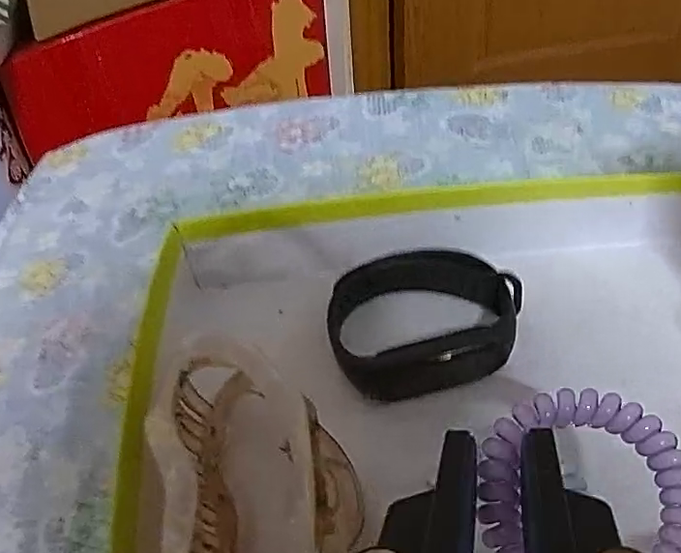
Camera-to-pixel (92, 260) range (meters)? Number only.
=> 0.262
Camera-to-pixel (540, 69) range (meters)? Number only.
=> 1.004
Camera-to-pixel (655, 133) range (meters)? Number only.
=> 0.287
